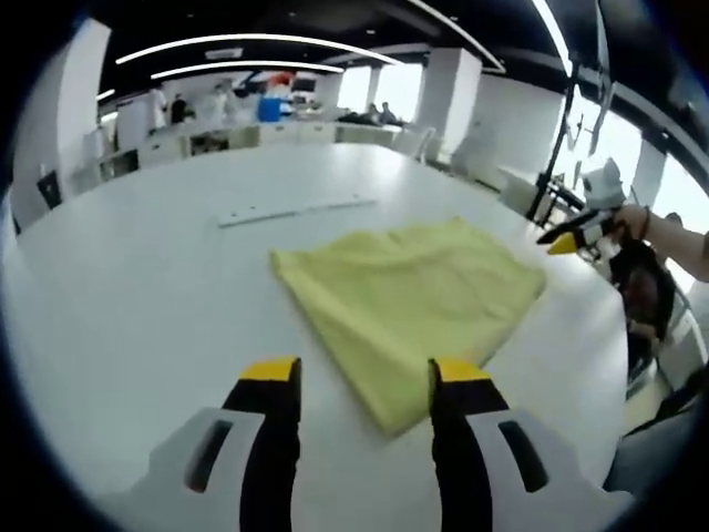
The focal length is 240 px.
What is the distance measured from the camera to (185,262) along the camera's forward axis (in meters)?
0.22

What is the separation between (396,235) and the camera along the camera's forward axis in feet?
1.08

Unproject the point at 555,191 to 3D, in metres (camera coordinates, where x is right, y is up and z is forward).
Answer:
(0.645, 0.235, 0.566)

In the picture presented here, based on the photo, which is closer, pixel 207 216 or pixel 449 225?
pixel 207 216

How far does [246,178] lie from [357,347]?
45.0cm

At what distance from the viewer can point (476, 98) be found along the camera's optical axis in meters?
3.56

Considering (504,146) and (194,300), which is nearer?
(194,300)

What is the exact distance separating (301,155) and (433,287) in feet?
2.03

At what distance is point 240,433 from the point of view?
0.05 m

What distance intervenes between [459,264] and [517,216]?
1.465 ft

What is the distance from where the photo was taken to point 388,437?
12.2 cm

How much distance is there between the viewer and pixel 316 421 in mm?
125

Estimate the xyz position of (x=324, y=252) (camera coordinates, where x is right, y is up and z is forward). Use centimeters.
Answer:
(-4.6, 1.1, 27.5)

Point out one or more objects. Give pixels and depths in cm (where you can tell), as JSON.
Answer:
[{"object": "flat white strip", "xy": [294, 208], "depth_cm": 35.7}, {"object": "yellow garment", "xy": [411, 297], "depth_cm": 23.3}, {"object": "white table", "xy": [133, 310]}]

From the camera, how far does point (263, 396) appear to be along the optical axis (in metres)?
0.07

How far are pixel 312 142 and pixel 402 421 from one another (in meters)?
2.40

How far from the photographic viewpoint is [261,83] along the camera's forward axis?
3917 mm

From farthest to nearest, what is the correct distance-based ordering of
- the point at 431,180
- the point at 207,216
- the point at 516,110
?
the point at 516,110, the point at 431,180, the point at 207,216
